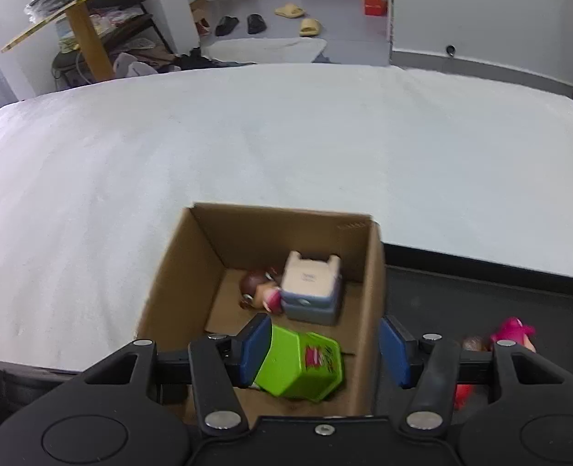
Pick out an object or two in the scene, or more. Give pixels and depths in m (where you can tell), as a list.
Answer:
- box [374, 303]
- green tin [301, 363]: 0.204 m
- doll [259, 290]: 0.283 m
- tray [490, 298]: 0.268 m
- pink toy [512, 330]: 0.223 m

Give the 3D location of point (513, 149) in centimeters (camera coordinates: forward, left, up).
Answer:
(37.0, -29.7, 11.4)

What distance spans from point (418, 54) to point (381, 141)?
3.851 ft

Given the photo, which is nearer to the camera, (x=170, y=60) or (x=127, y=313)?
(x=127, y=313)

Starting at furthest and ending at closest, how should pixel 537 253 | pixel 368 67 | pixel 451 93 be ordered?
pixel 368 67 > pixel 451 93 > pixel 537 253

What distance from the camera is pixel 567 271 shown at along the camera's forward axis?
0.865 ft

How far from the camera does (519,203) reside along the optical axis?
12.77 inches

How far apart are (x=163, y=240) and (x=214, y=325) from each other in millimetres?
140

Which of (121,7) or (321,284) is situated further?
(121,7)

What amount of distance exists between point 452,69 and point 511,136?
3.684 feet

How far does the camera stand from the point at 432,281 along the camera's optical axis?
29.1 centimetres

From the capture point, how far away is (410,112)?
1.458ft

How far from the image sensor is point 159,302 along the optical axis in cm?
24.0

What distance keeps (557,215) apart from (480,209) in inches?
3.99

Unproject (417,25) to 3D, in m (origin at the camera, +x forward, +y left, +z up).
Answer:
(1.190, -0.532, 0.897)

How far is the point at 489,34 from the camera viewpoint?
1.066 metres

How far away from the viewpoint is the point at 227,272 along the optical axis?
32.4 cm

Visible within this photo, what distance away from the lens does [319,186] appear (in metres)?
0.396
